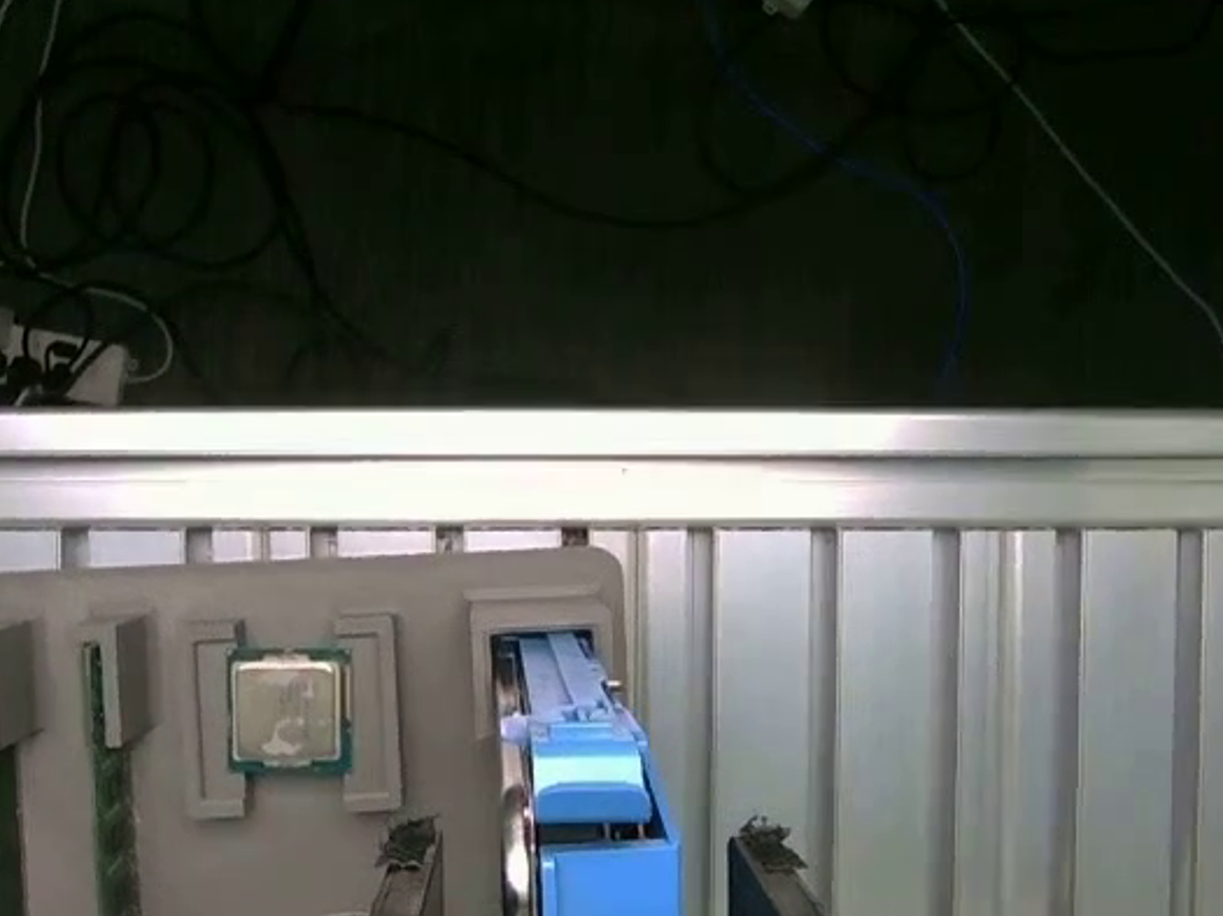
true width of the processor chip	1.4 in
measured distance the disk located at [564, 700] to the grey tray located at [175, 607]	6.1 in
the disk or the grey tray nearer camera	The disk
